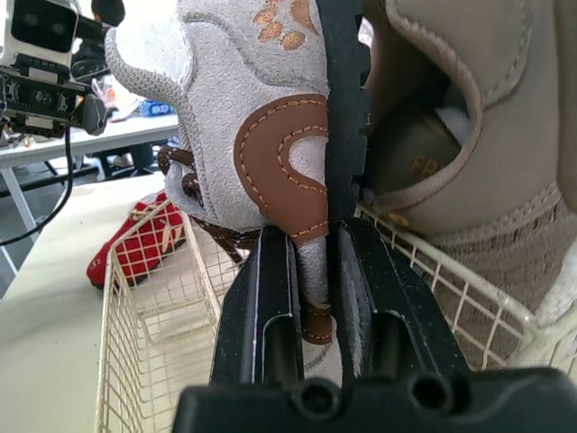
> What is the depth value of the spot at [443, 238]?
109 mm
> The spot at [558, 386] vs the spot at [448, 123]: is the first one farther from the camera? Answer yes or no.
no
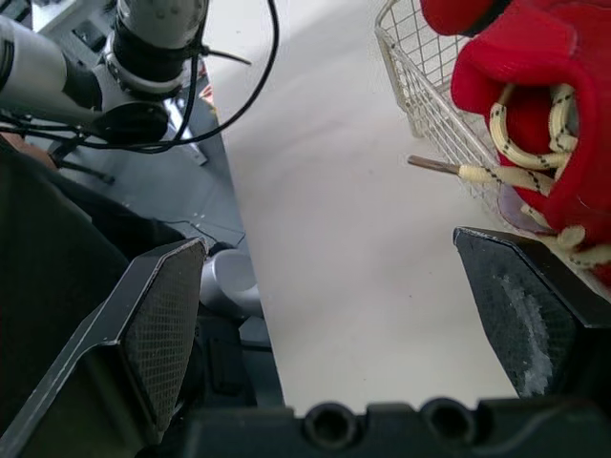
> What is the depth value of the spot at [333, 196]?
319 mm
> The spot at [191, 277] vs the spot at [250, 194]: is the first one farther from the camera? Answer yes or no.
no
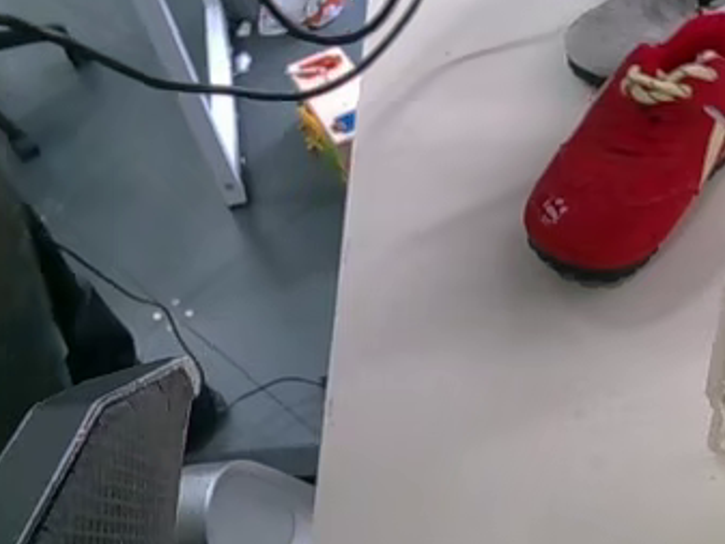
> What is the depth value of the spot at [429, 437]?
373 mm
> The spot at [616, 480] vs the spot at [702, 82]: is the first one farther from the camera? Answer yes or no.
no
